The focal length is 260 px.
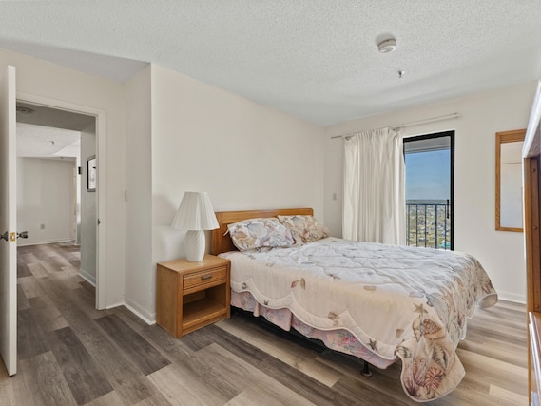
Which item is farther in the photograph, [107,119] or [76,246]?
[76,246]

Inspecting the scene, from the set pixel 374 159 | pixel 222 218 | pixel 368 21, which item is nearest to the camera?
pixel 368 21

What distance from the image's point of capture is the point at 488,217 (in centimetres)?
313

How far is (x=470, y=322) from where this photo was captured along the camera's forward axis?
2526 millimetres

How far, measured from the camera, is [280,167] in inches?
152

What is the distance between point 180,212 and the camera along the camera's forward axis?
2456 millimetres

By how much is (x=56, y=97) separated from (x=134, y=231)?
1.45m

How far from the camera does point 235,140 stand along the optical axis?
10.5 ft

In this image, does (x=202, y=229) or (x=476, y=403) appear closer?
(x=476, y=403)

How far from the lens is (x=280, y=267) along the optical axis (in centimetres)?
222

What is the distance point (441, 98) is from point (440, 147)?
789 mm

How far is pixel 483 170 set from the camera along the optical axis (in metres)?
3.15

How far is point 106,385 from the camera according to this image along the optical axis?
1620mm

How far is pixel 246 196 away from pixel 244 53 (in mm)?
1624

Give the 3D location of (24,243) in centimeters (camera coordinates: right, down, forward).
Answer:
(-596, 99, 621)

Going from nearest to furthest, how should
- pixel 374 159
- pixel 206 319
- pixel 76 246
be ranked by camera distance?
pixel 206 319 → pixel 374 159 → pixel 76 246

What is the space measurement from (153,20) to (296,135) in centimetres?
262

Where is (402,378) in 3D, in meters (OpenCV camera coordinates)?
(0.71, 0.95, 1.42)

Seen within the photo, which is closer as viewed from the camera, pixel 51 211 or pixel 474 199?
pixel 474 199

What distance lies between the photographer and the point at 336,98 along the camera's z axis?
10.9 ft

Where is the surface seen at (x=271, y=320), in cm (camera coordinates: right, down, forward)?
(0, 99, 219)

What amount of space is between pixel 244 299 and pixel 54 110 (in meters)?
2.82

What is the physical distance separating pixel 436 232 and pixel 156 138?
170 inches
